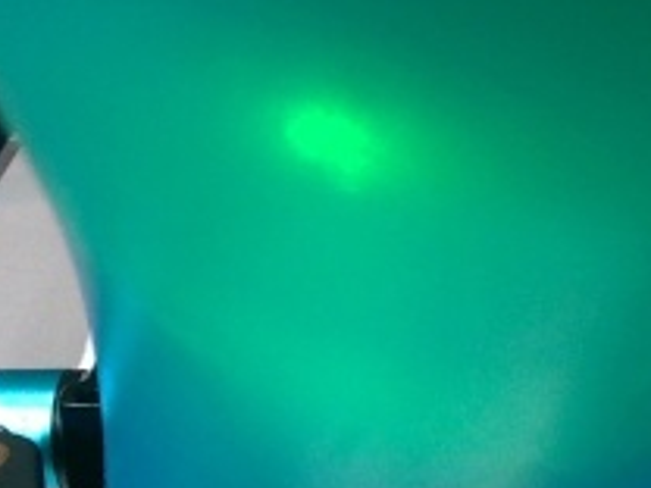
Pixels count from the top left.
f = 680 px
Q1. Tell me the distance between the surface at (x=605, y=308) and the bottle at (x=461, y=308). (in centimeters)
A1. It comes to 1 cm.

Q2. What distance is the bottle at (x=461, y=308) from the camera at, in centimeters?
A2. The depth is 5 cm.

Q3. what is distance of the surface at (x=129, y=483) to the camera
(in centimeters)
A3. Around 6 cm.

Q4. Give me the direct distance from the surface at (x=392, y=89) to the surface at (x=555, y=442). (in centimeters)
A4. ~3 cm

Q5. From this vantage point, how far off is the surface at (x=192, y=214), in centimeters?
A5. I'd estimate 5 cm.

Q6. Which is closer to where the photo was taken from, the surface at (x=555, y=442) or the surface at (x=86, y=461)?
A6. The surface at (x=555, y=442), by the look of it.

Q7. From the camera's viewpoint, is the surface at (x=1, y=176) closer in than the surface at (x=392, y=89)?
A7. No.

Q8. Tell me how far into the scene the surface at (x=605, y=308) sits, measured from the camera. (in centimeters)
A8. It's 5 cm away.

